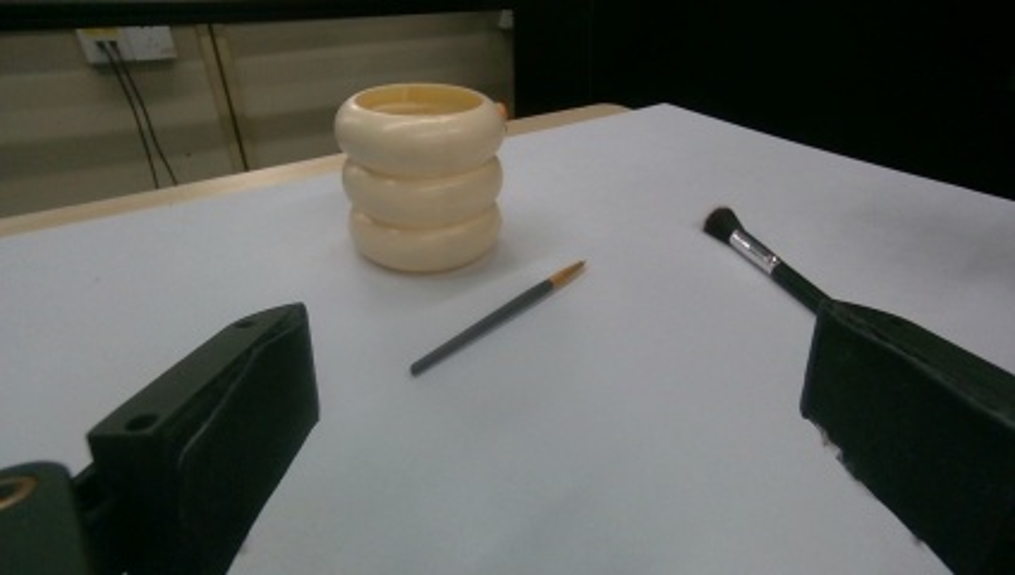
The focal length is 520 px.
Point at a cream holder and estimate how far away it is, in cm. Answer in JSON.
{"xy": [417, 130], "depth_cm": 28.2}
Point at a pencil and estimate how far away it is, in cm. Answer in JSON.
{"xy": [554, 281], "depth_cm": 32.4}
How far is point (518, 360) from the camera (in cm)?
27.0
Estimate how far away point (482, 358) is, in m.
0.270
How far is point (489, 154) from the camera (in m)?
0.310
